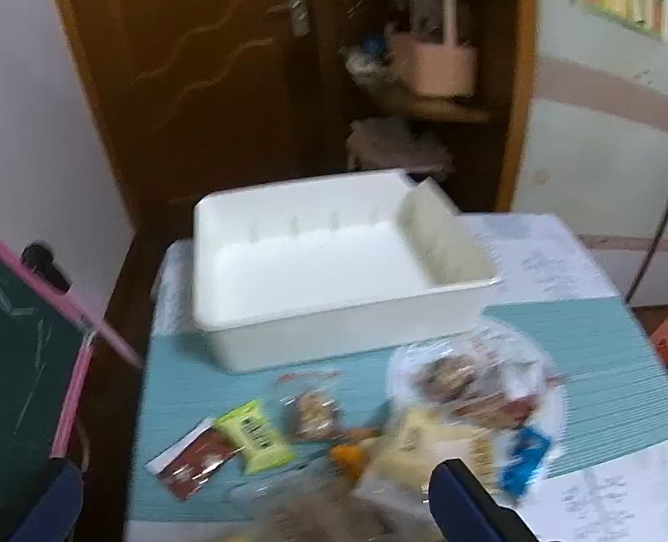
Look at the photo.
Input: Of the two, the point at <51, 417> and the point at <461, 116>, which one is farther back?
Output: The point at <461, 116> is further.
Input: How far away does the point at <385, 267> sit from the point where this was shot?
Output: Estimated at 55.7 centimeters.
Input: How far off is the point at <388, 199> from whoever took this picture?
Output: Somewhere near 60.1 centimeters.
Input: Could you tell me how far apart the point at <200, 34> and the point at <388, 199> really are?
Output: It's about 108.2 centimeters.
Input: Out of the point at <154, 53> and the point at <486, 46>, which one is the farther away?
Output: The point at <154, 53> is deeper.
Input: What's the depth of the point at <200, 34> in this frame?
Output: That's 122.4 centimeters.
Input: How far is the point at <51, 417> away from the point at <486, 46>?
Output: I get 120.5 centimeters.
